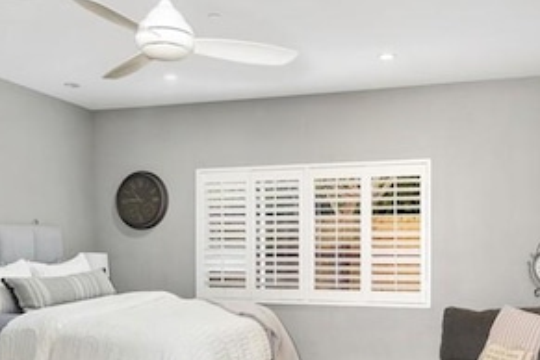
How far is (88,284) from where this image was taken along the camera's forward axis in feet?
14.8

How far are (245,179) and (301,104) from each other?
839 millimetres

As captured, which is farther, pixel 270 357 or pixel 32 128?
pixel 32 128

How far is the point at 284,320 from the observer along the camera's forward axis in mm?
5249

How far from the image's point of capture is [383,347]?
4.94 metres

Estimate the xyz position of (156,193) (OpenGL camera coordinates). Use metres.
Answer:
(-1.09, -0.15, -5.77)

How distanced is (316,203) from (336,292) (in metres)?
0.81

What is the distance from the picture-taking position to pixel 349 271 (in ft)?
16.7

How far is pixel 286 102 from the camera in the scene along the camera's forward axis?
5.45 m

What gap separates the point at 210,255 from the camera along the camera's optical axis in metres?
5.55

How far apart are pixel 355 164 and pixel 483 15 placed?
1.90m

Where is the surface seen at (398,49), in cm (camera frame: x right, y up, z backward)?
(87, 86, -409)

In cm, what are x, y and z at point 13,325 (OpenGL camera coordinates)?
(-151, -86, -345)

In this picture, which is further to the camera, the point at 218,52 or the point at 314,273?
the point at 314,273

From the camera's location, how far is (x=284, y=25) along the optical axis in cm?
365

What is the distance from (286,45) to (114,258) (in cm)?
301

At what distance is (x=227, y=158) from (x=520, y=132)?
2.54 meters

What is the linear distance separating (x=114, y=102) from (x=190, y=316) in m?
2.67

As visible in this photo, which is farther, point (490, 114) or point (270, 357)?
point (490, 114)

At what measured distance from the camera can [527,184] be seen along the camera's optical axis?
15.5 ft

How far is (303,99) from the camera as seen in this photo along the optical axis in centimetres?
540

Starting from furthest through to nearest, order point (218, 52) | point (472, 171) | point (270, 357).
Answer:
point (472, 171) → point (270, 357) → point (218, 52)

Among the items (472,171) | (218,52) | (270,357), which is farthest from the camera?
(472,171)
